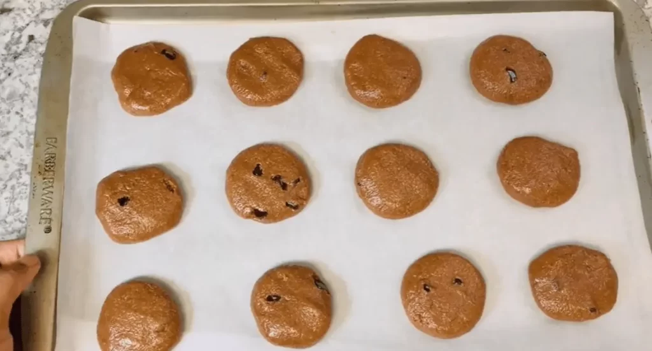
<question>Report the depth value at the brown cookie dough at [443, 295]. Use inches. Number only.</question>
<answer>20.8</answer>
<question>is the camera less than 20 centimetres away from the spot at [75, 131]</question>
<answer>No.</answer>
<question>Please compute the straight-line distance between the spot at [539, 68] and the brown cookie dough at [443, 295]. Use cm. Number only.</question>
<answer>17.6</answer>
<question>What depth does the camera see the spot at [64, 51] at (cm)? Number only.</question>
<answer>56.0</answer>
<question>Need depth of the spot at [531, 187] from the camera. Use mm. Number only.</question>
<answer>540</answer>
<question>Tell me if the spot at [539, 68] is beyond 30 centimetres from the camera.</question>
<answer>Yes.</answer>
